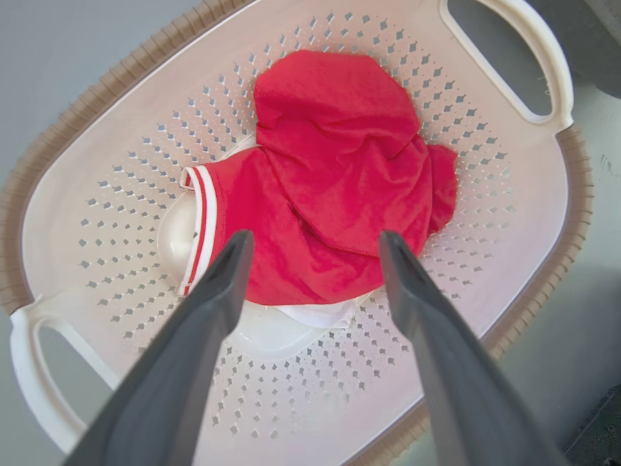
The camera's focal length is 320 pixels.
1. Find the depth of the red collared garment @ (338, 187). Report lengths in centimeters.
about 22.4 centimeters
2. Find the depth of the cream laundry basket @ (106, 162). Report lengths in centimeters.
about 18.1 centimeters
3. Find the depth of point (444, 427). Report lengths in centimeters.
about 6.2 centimeters
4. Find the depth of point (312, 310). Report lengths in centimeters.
about 27.1 centimeters
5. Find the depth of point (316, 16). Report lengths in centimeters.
about 20.6 centimeters
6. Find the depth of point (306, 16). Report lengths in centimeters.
about 20.3 centimeters
